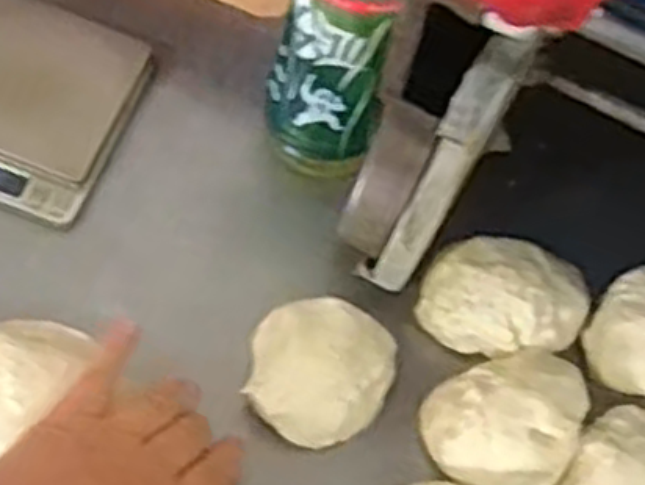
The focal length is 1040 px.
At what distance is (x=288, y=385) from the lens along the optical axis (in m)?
0.506

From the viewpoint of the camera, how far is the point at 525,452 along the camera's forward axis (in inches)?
19.80

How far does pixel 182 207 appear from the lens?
1.943 ft

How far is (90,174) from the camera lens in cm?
56.9

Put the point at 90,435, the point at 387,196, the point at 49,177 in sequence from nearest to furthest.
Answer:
the point at 90,435, the point at 387,196, the point at 49,177

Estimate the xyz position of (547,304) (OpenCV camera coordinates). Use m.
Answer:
(0.114, 0.032, 0.546)

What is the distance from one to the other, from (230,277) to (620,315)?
0.207m

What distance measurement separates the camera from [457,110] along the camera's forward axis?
0.418 metres

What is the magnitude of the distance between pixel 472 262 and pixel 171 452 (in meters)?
0.190

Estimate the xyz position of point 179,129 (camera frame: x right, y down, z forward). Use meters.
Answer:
(-0.083, -0.066, 0.606)

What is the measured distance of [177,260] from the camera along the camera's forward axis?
0.584 metres

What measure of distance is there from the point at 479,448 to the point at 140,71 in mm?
284

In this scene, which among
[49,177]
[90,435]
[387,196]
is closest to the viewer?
[90,435]

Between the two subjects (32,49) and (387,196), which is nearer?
(387,196)

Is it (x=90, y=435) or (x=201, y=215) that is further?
(x=201, y=215)

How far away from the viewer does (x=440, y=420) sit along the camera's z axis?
52.4 centimetres

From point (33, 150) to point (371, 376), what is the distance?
0.229m

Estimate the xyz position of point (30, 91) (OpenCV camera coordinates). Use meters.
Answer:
(-0.169, -0.088, 0.595)

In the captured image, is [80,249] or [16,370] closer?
[16,370]

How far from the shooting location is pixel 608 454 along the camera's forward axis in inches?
20.11

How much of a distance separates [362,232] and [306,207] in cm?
8.5

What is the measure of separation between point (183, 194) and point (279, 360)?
0.131 meters

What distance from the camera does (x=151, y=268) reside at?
0.579m
